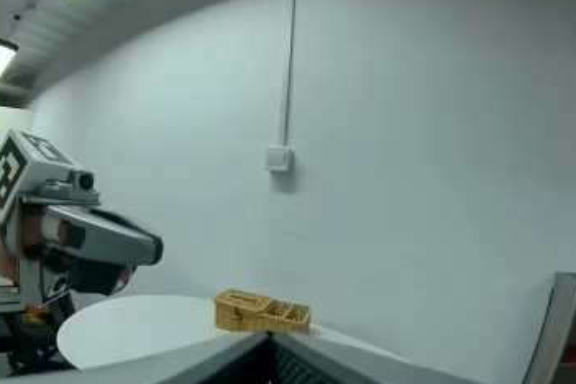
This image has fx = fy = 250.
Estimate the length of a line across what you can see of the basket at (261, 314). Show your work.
True span ≈ 32.5 cm
Edge pixels: (213, 310), (310, 312)
Span in the image = sqrt((310 - 213)^2 + (312 - 310)^2) = 97 px
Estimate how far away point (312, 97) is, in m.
0.889
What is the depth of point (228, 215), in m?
1.029
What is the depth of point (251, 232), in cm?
98.8
